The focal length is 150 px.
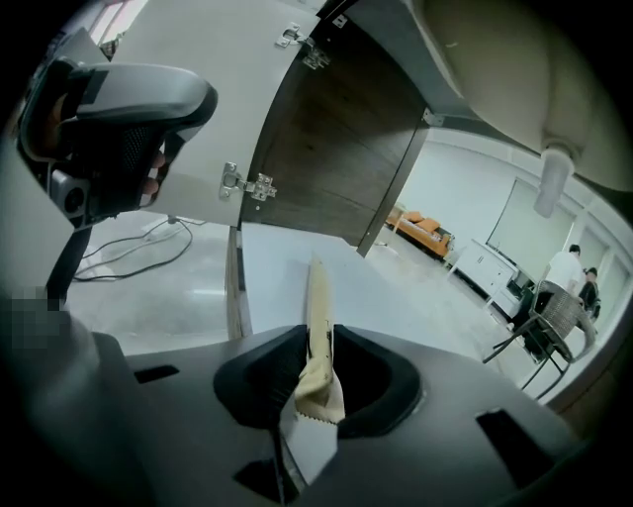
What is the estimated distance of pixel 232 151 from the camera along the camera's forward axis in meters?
0.202

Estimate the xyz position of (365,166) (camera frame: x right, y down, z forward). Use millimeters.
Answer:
(132, -223, 346)

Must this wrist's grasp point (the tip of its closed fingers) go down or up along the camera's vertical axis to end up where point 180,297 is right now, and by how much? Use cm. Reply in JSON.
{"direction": "down", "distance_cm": 6.1}

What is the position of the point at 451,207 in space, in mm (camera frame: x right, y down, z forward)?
(3117, -1024, 2619)

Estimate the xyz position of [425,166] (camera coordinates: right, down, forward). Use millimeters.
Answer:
(2881, -2222, 3030)

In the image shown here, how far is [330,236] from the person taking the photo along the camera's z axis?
43.0 cm

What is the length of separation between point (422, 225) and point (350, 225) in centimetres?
336.4

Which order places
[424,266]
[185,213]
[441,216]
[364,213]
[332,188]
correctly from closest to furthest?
[185,213], [332,188], [364,213], [424,266], [441,216]

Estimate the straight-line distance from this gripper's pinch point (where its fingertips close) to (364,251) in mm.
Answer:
471

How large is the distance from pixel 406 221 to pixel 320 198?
3.442m

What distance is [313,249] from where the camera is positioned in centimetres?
31.4

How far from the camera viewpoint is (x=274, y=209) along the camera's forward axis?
317 millimetres

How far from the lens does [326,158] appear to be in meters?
0.298

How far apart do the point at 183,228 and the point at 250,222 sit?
0.440 metres

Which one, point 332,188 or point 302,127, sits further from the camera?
point 332,188

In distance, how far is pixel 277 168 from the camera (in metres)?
0.269

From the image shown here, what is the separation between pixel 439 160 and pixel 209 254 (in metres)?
4.743

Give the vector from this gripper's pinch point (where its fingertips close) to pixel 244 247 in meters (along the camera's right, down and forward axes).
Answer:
(-0.105, -0.061, 0.119)

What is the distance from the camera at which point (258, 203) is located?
293 millimetres

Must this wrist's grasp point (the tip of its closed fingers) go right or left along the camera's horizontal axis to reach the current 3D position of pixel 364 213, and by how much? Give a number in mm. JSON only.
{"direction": "right", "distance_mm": 159}

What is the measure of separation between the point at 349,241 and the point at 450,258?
3.472 metres

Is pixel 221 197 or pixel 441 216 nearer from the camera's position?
pixel 221 197

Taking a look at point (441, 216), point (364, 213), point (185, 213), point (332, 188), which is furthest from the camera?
point (441, 216)

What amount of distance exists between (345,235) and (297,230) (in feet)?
0.537

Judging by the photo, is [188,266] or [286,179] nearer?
[286,179]

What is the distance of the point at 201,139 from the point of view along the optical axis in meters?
0.168

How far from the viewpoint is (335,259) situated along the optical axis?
307 mm
